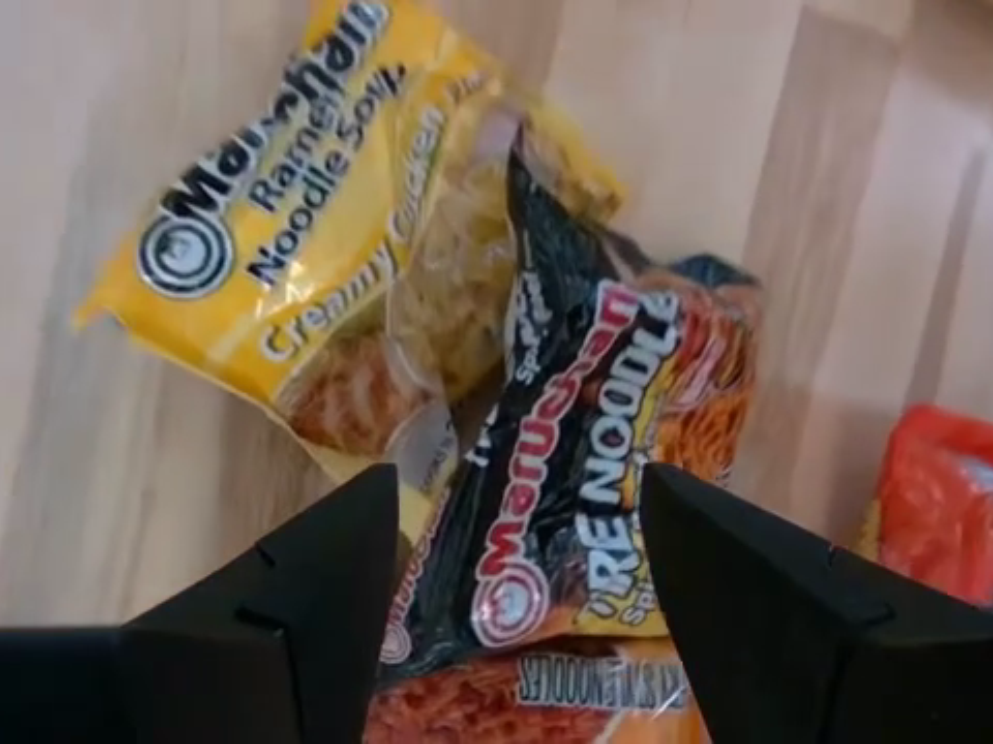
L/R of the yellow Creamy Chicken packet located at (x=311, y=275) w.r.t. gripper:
left
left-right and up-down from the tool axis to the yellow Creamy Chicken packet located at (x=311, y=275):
left by 5 cm, up by 2 cm
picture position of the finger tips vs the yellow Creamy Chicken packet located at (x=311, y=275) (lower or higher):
lower
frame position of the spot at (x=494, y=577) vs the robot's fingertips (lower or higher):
lower
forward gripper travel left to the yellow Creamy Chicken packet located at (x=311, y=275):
8 cm
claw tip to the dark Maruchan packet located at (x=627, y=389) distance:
9 cm
